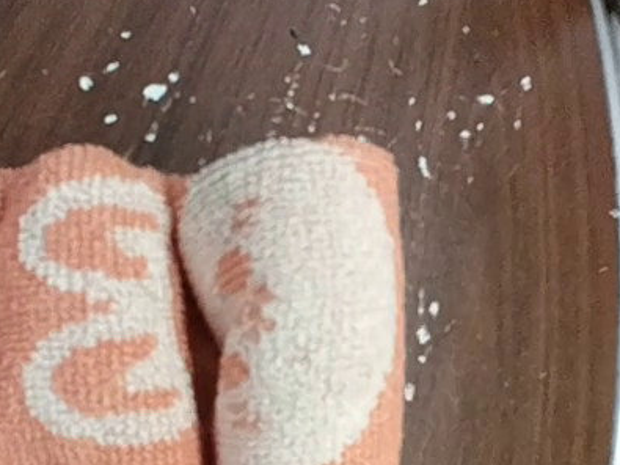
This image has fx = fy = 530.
Say the depth of point <113, 139>. In centimeters, please. Number only.
10.4
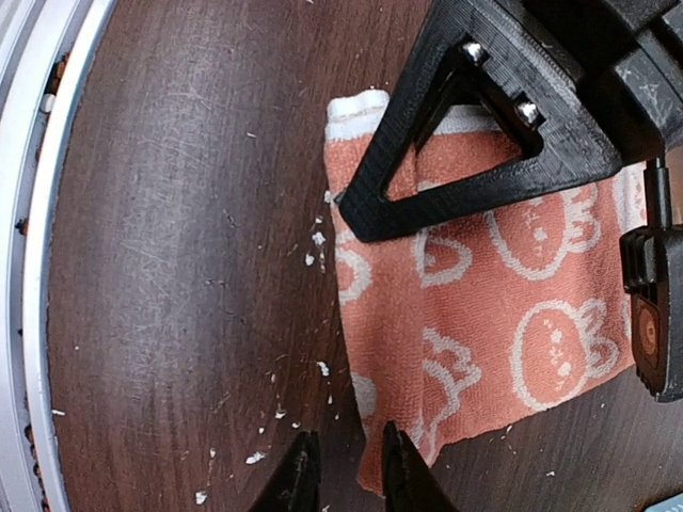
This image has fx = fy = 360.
Say the depth of point <558, 298>. In centimeters, please. Number only.
13.3
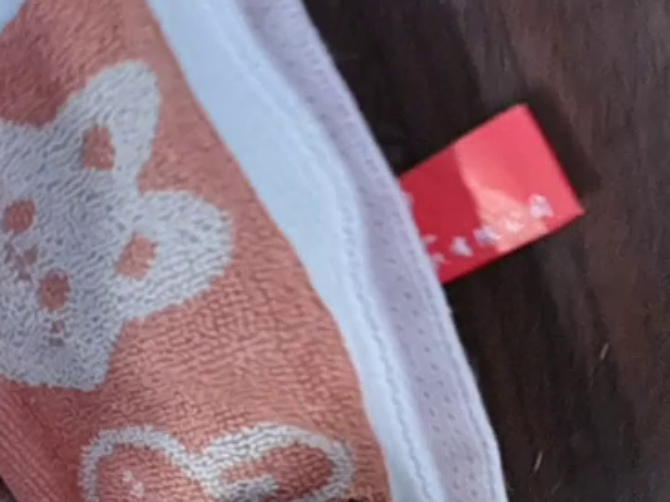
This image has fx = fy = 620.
Say the depth of point <643, 88>. In centimeters, please. Number only.
7.1
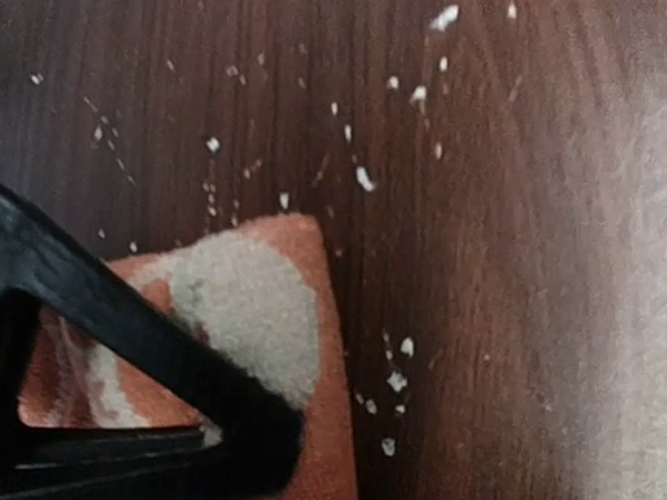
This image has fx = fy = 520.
Say the depth of point <291, 161>. In centimeters, please. Number only.
13.1
